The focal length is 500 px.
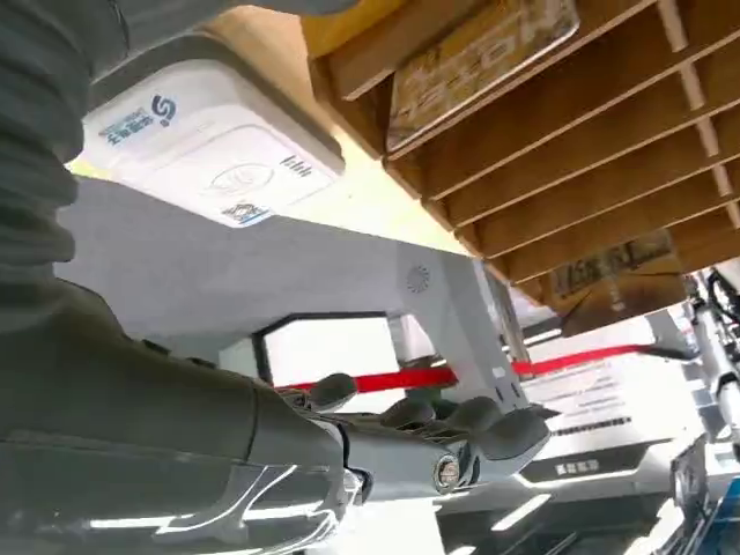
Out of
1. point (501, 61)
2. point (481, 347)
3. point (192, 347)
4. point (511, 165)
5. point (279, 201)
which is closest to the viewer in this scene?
point (501, 61)

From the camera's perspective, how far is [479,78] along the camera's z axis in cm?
12.2

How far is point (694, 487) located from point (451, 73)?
5.492 m

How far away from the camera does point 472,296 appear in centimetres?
157.3

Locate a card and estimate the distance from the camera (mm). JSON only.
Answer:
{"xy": [483, 68], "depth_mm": 122}

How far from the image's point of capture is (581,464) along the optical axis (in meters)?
6.702

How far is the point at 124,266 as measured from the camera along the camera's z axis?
2198 millimetres

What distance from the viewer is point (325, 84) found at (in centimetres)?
16.8

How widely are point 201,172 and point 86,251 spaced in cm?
199.2

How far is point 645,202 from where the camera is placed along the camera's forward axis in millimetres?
212

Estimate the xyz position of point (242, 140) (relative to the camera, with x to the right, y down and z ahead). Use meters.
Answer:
(-0.060, -0.065, 0.243)

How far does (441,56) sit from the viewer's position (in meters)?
0.142

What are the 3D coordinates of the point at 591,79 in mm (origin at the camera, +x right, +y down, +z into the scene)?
(75, -67, 163)

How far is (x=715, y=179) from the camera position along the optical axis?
0.194m

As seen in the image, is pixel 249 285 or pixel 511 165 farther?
pixel 249 285

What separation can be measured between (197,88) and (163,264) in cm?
221.8

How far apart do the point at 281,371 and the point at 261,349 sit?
261 millimetres
